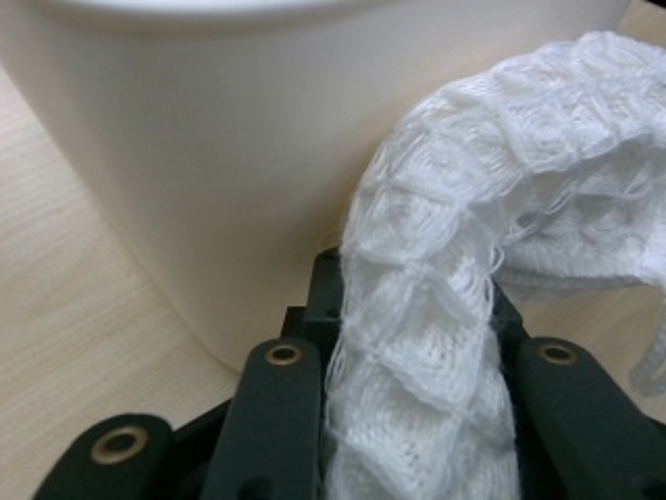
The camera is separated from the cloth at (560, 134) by 7.7 cm.
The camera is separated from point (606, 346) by 19.3 cm.
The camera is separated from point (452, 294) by 7.0 cm.
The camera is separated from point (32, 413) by 17.7 cm.
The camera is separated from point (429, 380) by 6.5 cm.
